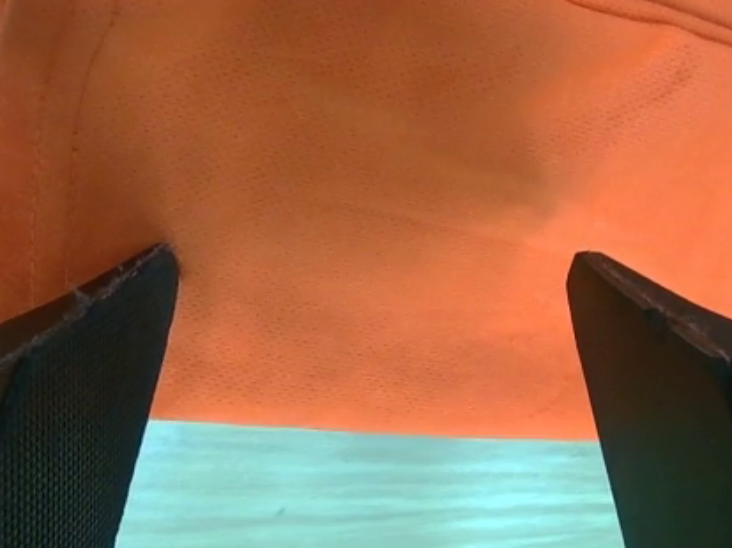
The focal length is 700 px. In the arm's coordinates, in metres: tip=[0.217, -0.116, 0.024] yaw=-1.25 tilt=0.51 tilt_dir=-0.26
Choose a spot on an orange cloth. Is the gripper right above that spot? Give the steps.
Orange cloth: pixel (396, 30)
Spot straight below the gripper: (362, 238)
Error right in the image ≈ 0.008 m
Error up in the image ≈ 0.048 m
Image right, in the arm's axes = (cos(yaw), sin(yaw)) = (cos(-1.25), sin(-1.25)) = (0.315, -0.949)
Image up, in the arm's axes = (-sin(yaw), cos(yaw)) = (0.949, 0.315)
Move = error right * image right + error up * image up = 0.008 * (0.315, -0.949) + 0.048 * (0.949, 0.315) = (0.048, 0.008) m
Target = tip + move = (0.217, -0.116) + (0.048, 0.008) = (0.265, -0.108) m
Length of the move = sqrt(0.048^2 + 0.008^2) = 0.049 m
Lined up (within 0.02 m)? 0.049 >= 0.02, so no
